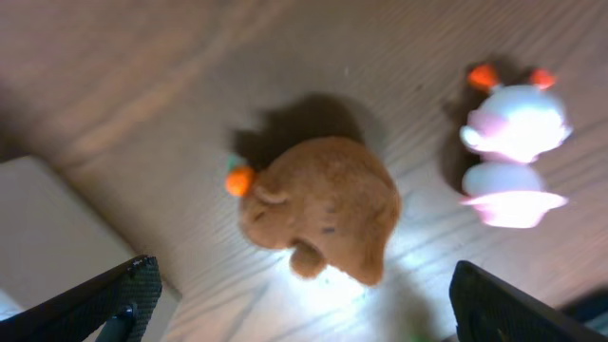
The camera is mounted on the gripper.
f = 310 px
The estimated depth of the spot at x=240, y=19 from the camera is 9 inches.
Measured from the camera, the closer of the spot at x=251, y=259 and the spot at x=220, y=53 is the spot at x=220, y=53.
The camera sees the spot at x=256, y=88 at a depth of 10 inches.
The z-distance from the camera to the spot at x=130, y=58 is 9 inches.
The distance from the camera to the spot at x=577, y=75 is 9 inches.
The spot at x=528, y=184 appears at a camera distance of 9 inches.
